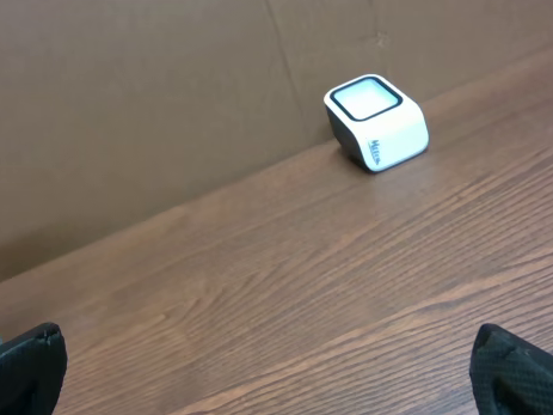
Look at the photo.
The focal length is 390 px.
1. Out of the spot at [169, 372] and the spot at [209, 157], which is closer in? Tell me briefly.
Should be the spot at [169, 372].
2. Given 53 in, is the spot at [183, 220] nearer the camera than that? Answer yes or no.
yes
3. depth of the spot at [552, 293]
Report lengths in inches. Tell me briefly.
About 10.8 in.
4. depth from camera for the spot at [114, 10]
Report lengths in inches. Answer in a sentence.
I'd say 19.9 in.
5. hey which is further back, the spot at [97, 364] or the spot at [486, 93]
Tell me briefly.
Farther: the spot at [486, 93]
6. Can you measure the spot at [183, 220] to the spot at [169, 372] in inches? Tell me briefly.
About 11.0 in.
